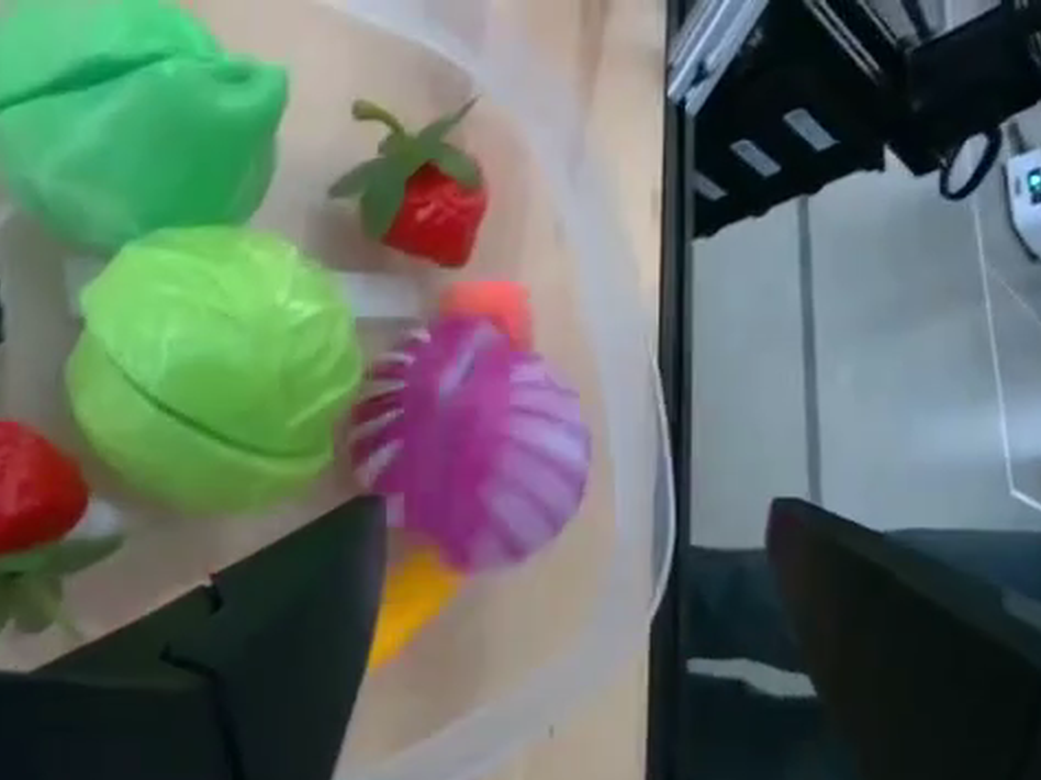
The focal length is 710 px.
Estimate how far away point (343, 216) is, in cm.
20.8
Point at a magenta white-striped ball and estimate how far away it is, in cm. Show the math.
Position in the image: (473, 449)
Edges: (410, 530), (531, 355)
Size in the image = √((531 - 410)² + (530 - 355)²) = 213 px
Actual size ≈ 4.8 cm
Depth = focal length × actual size / size in the image = 710 × 4.8 / 213 = 16.0 cm
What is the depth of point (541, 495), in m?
0.16
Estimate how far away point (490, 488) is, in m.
0.15
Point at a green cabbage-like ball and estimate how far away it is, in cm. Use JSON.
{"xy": [117, 119], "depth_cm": 11.1}
